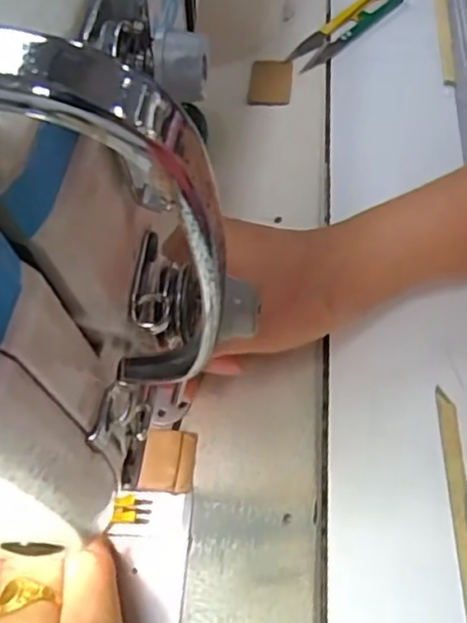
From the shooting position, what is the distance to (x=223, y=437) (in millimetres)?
301

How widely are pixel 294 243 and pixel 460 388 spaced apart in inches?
4.03

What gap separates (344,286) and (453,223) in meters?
0.061

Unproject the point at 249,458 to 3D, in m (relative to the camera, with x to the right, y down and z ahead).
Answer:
(0.009, 0.063, 0.296)

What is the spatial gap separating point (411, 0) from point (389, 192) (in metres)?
0.135

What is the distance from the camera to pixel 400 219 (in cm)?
29.4

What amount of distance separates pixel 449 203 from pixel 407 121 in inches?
4.68

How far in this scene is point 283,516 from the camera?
0.282 m

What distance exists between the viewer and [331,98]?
0.394 m

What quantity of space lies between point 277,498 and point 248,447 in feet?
0.086

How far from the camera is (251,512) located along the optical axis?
0.932 ft

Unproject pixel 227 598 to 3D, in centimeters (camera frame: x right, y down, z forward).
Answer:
(0.0, 11.0, 27.2)

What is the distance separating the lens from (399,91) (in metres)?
0.386

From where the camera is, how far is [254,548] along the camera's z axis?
27.9 cm

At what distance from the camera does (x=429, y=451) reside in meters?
0.289

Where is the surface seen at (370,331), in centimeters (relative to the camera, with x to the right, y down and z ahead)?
(6.8, 0.9, 31.7)

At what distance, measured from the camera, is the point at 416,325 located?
0.313 metres
